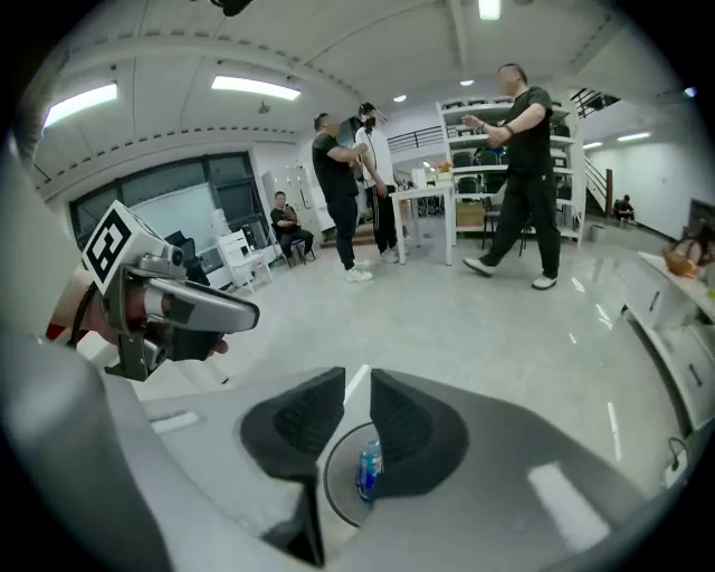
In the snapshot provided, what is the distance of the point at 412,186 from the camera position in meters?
1.666

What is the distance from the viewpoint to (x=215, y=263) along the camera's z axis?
2721mm

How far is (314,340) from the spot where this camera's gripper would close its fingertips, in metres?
1.001

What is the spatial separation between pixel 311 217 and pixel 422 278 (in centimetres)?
315.5

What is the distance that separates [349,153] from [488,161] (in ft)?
6.571

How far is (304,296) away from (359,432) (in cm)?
134.4

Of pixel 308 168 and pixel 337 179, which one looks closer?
pixel 337 179

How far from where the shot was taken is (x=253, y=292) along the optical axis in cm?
210.7

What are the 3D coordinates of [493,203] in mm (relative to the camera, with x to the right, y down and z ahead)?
(1728, -1046, 1700)

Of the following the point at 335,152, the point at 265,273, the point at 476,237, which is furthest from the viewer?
the point at 265,273

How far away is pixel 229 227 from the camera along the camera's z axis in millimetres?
2897

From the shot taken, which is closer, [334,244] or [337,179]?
[337,179]

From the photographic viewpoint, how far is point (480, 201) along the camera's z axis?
1.970m

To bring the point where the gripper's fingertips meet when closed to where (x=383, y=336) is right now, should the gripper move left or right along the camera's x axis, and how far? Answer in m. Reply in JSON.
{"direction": "right", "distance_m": 0.150}

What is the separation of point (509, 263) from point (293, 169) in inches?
161.76

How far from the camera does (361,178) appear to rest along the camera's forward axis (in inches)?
72.29

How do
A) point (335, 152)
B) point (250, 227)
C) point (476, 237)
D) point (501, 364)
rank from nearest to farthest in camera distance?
1. point (501, 364)
2. point (335, 152)
3. point (476, 237)
4. point (250, 227)

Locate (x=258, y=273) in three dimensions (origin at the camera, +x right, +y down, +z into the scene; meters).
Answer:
(-1.869, -0.226, 2.879)

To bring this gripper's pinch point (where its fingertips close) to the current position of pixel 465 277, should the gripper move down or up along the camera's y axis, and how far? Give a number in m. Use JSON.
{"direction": "up", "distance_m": 0.120}

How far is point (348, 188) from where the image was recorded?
4.606 ft

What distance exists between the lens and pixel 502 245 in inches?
41.50

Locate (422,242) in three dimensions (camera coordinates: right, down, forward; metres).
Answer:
(0.995, -0.656, 2.481)

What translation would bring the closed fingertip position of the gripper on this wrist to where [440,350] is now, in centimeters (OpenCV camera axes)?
(41.4, 27.0, 65.1)

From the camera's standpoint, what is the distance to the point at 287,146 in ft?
10.699

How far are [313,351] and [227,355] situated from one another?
71.9 centimetres

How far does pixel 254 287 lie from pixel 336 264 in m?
1.328
